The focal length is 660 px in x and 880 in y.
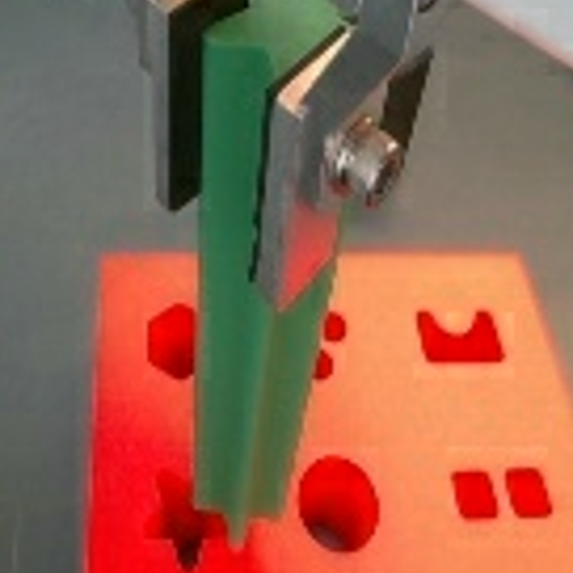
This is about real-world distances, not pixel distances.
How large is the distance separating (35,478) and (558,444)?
25.6cm

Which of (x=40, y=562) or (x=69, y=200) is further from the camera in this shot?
(x=69, y=200)

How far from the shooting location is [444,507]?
296mm

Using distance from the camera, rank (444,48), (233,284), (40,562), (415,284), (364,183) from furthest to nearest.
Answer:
1. (444,48)
2. (415,284)
3. (40,562)
4. (233,284)
5. (364,183)

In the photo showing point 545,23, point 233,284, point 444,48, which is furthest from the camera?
point 444,48

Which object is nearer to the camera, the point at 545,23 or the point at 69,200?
the point at 545,23

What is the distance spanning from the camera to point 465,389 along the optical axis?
0.33 m

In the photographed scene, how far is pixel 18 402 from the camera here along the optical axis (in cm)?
34.5

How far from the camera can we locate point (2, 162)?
1.438 ft

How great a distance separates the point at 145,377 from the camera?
1.006 feet

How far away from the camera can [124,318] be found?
32.3 centimetres

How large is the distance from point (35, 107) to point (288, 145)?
1.332ft

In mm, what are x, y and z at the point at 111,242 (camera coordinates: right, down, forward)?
(-112, -21, 414)

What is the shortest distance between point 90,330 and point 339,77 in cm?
29.5

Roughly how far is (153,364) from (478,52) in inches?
14.47

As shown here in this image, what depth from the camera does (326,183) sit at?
12.1 cm

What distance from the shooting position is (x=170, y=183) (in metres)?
0.14

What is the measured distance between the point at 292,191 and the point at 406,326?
233 millimetres

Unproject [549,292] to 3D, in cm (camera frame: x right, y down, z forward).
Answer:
(16.5, 0.4, 44.3)

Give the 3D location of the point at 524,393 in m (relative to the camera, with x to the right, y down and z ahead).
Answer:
(0.114, 0.040, 0.335)

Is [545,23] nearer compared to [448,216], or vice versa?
[545,23]

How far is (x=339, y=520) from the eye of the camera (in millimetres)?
319

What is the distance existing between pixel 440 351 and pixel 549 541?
90mm
